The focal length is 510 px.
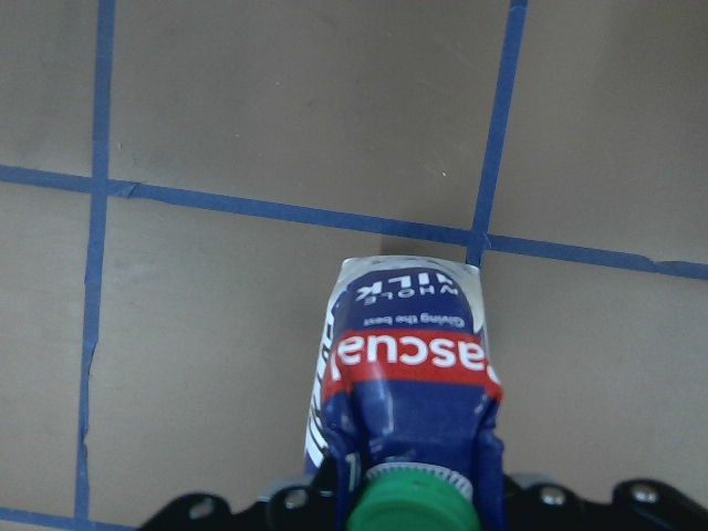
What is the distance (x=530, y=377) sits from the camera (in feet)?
1.091

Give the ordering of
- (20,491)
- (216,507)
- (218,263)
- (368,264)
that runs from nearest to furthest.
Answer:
1. (216,507)
2. (368,264)
3. (218,263)
4. (20,491)

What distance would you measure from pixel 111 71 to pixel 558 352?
1.064 feet

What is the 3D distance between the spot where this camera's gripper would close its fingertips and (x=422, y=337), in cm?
3.6

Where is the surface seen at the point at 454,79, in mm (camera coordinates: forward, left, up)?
(302, -57, 109)

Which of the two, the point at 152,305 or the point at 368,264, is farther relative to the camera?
the point at 152,305

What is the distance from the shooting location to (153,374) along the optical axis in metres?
0.338

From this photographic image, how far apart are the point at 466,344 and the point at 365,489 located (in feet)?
0.187

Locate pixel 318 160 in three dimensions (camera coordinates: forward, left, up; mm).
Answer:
(312, 23, 63)

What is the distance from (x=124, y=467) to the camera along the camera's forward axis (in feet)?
1.150

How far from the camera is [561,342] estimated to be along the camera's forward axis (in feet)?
1.076

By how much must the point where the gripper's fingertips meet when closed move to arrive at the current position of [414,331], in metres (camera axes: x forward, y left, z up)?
(0.006, -0.007, 0.036)

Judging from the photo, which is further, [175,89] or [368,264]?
[175,89]

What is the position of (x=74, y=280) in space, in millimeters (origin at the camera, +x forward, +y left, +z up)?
(328, 180, -9)

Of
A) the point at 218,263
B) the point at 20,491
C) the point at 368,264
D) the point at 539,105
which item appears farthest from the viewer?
the point at 20,491

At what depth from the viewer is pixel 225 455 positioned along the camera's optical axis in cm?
34.7

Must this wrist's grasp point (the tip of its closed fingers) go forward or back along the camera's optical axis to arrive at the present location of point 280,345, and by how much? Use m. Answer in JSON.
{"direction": "forward", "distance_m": 0.173}

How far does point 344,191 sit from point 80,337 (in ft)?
0.646

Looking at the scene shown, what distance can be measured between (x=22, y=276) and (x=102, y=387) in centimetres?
8.8

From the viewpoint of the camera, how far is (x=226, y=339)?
0.333 m

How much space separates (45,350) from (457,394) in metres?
0.301

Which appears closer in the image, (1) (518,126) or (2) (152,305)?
(1) (518,126)

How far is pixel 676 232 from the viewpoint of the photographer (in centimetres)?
31.4

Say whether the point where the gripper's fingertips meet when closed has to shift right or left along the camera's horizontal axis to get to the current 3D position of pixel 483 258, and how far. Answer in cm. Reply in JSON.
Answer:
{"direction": "right", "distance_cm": 6.8}

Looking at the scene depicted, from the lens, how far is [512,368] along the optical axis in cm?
33.2

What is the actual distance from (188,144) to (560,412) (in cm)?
29.0

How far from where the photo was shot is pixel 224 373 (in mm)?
337
